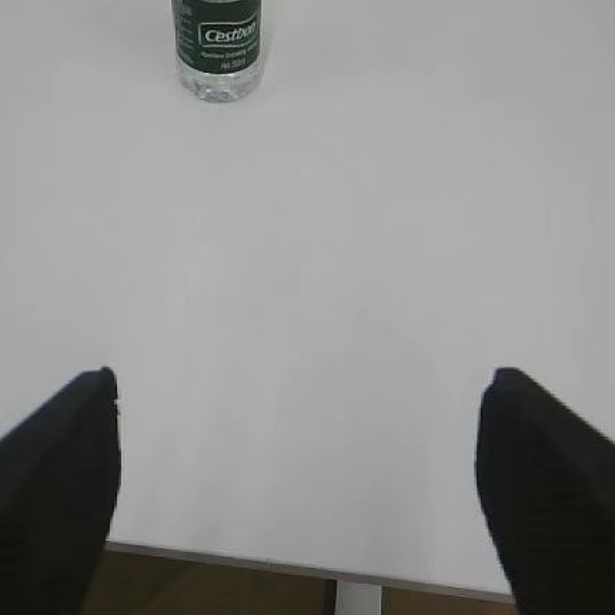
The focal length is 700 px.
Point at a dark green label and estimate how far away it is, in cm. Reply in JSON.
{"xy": [219, 36], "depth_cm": 44.3}
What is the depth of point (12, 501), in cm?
7.9
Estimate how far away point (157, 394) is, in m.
0.356
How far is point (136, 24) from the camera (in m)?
0.533
